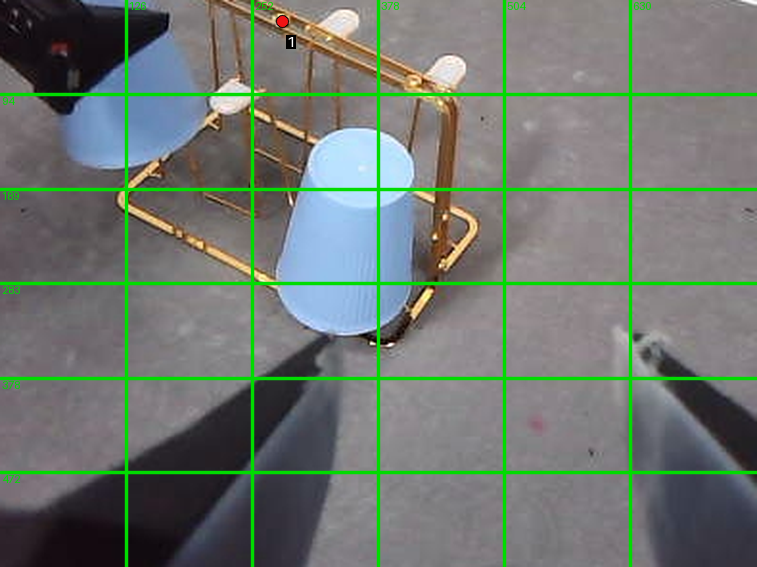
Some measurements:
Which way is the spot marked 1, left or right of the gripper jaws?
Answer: left
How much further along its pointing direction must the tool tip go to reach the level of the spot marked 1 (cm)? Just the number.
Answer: 37.6
